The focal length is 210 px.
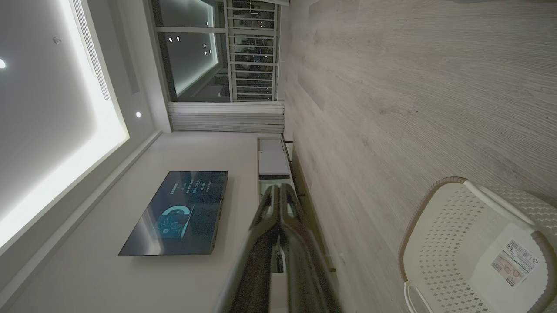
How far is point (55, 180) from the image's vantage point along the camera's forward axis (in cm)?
236.0

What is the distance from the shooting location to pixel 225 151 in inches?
139.15

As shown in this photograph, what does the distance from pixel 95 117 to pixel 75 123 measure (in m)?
0.35

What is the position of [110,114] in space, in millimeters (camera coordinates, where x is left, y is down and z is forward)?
(2582, -655, 3302)

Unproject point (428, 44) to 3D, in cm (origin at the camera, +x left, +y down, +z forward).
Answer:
(-44.2, -33.0, 62.2)

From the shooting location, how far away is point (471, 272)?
477 millimetres

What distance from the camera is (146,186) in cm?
263.2

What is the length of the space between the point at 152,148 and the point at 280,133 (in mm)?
2272

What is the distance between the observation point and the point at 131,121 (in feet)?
11.96

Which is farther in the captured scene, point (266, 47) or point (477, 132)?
point (266, 47)

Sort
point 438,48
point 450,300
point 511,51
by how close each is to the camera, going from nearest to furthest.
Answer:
point 511,51 → point 450,300 → point 438,48

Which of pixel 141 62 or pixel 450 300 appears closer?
pixel 450 300

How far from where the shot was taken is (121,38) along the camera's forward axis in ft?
11.74

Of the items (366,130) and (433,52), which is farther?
(366,130)

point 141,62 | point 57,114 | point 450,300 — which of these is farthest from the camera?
point 141,62

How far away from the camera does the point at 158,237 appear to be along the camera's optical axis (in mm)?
1878

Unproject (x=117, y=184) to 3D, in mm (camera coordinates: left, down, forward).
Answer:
(2027, 346, 2717)

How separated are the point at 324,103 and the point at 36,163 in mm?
3052

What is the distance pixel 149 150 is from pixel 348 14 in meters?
3.50

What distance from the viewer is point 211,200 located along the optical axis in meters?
2.30

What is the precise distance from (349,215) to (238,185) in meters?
1.71

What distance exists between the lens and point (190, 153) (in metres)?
3.46

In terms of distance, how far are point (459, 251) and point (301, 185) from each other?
6.890ft
